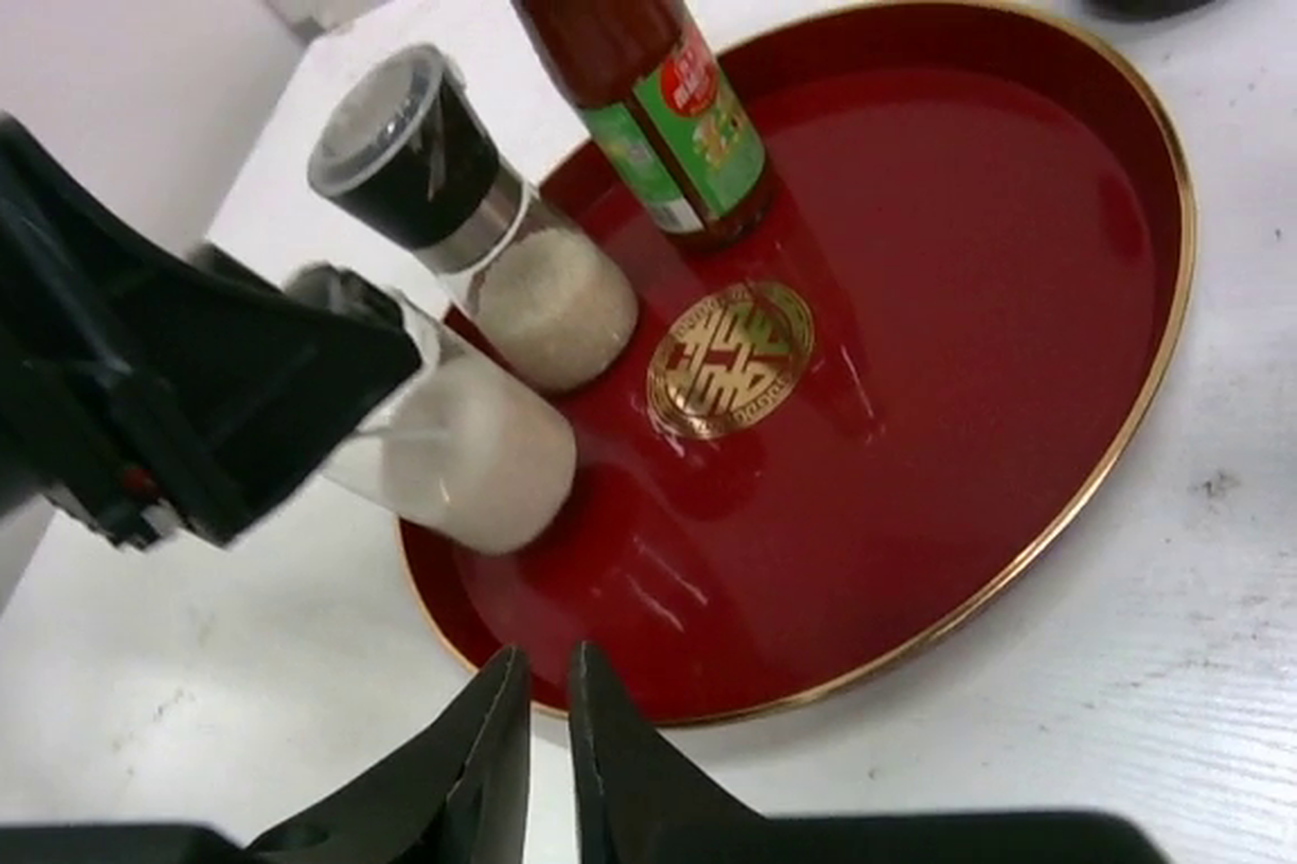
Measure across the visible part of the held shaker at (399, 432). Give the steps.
Real size ≈ 6.5 cm
Edge pixels: (359, 493), (463, 340)
Size in pixels = √((463 − 359)² + (493 − 340)²) = 185 px
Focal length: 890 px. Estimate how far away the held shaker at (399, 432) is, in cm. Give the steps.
Depth = focal length × real size / size in pixels = 890 × 6.5 / 185 = 31.3 cm
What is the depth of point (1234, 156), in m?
0.261
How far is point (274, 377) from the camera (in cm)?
23.4
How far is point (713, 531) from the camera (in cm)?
30.8
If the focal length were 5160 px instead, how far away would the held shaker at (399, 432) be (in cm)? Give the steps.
Depth = focal length × real size / size in pixels = 5160 × 6.5 / 185 = 181.3 cm
